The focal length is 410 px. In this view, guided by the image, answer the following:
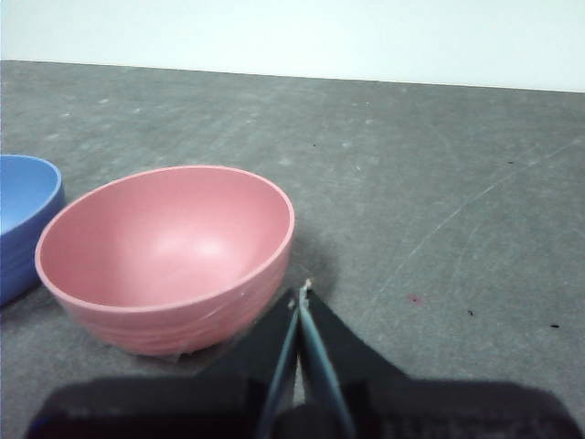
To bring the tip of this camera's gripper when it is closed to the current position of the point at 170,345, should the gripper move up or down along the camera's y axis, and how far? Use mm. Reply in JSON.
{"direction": "down", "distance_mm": 40}

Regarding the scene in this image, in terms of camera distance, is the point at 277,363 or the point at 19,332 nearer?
the point at 277,363

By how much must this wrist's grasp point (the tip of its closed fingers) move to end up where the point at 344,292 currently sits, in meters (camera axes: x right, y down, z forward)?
(0.033, 0.028, 0.168)

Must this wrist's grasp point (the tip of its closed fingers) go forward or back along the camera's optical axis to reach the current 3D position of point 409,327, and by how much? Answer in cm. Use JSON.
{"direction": "forward", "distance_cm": 13.9}

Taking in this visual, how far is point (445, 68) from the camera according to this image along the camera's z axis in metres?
0.70

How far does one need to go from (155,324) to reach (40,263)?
0.255 feet

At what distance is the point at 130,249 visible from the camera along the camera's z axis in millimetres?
301

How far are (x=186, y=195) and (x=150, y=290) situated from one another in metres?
0.07

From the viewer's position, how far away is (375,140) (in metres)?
0.52

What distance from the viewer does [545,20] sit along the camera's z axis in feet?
2.07

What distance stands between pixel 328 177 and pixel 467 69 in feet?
1.35

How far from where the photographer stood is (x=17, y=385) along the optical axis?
24.2 cm

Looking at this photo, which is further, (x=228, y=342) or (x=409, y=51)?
(x=409, y=51)

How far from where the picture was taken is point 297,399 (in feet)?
0.70

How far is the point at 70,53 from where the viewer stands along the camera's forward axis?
0.86m

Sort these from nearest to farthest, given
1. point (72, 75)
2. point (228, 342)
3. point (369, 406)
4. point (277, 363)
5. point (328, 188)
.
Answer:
point (369, 406), point (277, 363), point (228, 342), point (328, 188), point (72, 75)

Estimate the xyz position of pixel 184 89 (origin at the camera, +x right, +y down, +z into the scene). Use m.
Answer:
(-0.197, -0.220, 0.705)

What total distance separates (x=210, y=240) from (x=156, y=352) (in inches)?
4.48

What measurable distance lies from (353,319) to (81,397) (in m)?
0.24

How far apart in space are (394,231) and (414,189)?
0.08 metres

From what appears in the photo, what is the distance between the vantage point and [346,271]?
32.0cm

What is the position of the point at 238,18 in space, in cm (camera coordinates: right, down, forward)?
(-11.0, -35.7, 74.1)

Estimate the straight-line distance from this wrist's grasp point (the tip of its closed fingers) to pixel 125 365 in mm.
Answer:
172

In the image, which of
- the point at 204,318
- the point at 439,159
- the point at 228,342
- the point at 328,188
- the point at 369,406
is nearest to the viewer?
the point at 369,406

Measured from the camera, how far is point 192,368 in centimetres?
25.1

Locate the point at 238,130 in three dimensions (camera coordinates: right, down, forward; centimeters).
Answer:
(-8.3, -11.9, 55.6)

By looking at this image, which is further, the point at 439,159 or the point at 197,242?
the point at 439,159
